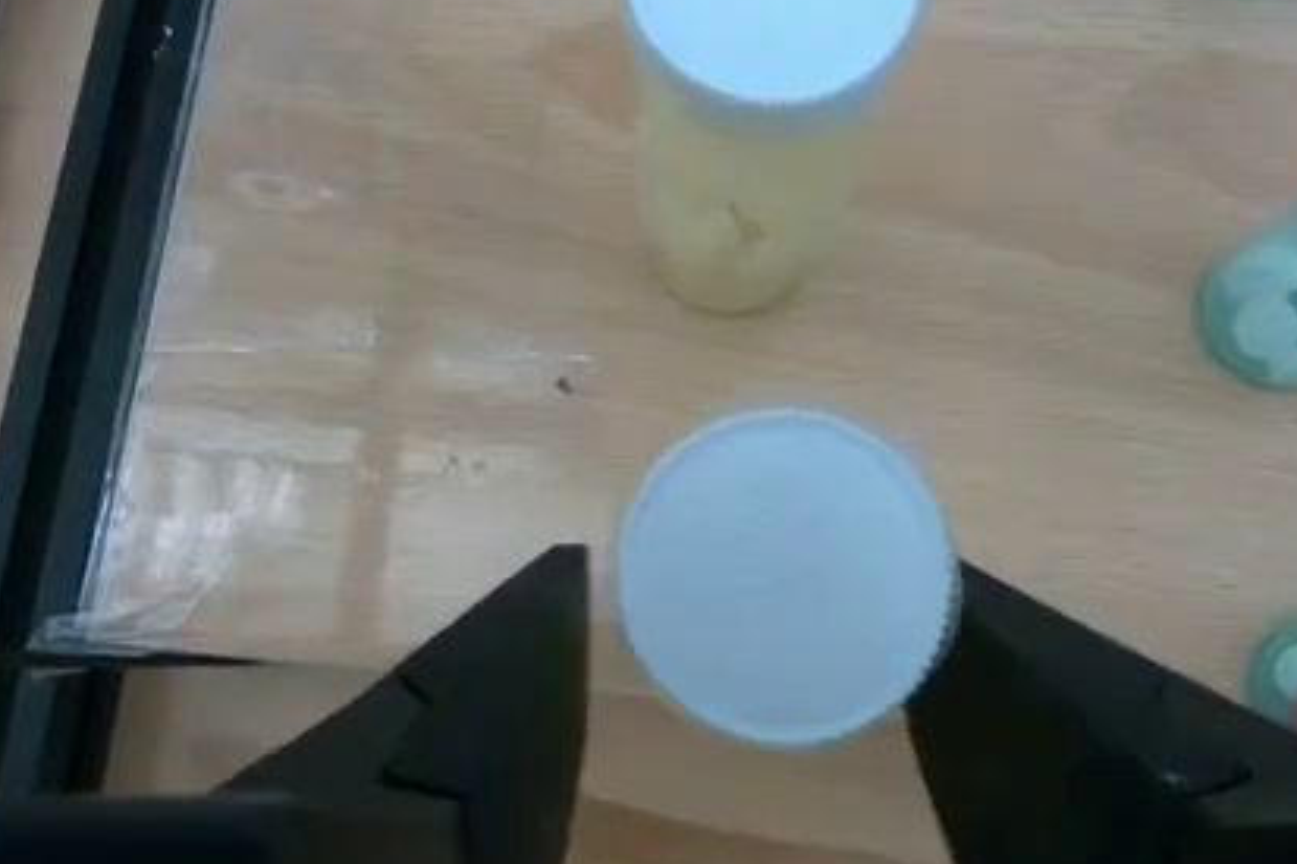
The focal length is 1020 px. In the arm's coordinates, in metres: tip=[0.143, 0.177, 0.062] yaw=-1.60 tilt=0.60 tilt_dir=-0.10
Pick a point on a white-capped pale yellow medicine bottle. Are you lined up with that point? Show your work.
White-capped pale yellow medicine bottle: at (783, 579)
Where the gripper would land if lowered straight down: (737, 602)
Error right in the picture: about -0.001 m
Error up in the picture: about -0.001 m
Picture right, in the arm's axes = (cos(yaw), sin(yaw)) = (cos(-1.60), sin(-1.60)) = (-0.029, -1.000)
Picture up, in the arm's axes = (-sin(yaw), cos(yaw)) = (1.000, -0.029)
Move = error right * picture right + error up * picture up = -0.001 * (-0.029, -1.000) + (-0.001) * (1.000, -0.029) = (-0.001, 0.001) m
Target = tip + move = (0.143, 0.177) + (-0.001, 0.001) = (0.142, 0.178) m
Length of the move = sqrt((-0.001)^2 + 0.001^2) = 0.001 m
Lined up (within 0.02 m)? 0.001 < 0.02, so yes
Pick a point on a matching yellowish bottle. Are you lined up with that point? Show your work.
Matching yellowish bottle: at (767, 67)
Where the gripper would land if lowered straight down: (737, 602)
Error right in the picture: about -0.001 m
Error up in the picture: about 0.043 m
Picture right, in the arm's axes = (cos(yaw), sin(yaw)) = (cos(-1.60), sin(-1.60)) = (-0.029, -1.000)
Picture up, in the arm's axes = (-sin(yaw), cos(yaw)) = (1.000, -0.029)
Move = error right * picture right + error up * picture up = -0.001 * (-0.029, -1.000) + 0.043 * (1.000, -0.029) = (0.043, 0.000) m
Target = tip + move = (0.143, 0.177) + (0.043, 0.000) = (0.186, 0.177) m
Length of the move = sqrt(0.043^2 + 0.000^2) = 0.043 m
Lined up (within 0.02 m)? 0.043 >= 0.02, so no
